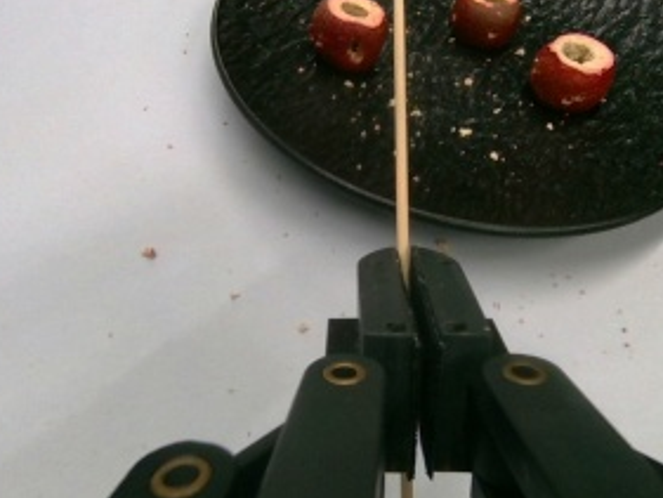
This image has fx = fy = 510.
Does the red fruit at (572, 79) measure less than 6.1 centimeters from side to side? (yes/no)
yes
